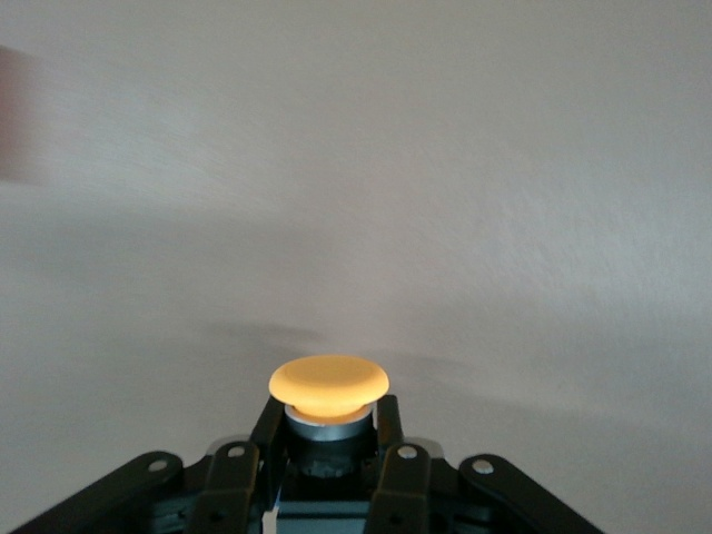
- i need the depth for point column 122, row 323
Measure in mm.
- That's 207 mm.
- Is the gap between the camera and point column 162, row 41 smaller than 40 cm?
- Yes.
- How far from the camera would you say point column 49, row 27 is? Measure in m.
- I'd say 0.197 m.
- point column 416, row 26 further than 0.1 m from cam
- Yes.
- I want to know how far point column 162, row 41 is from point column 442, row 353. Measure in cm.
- It comes to 19.3 cm.
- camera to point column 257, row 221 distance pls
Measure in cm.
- Somewhere near 20.1 cm.
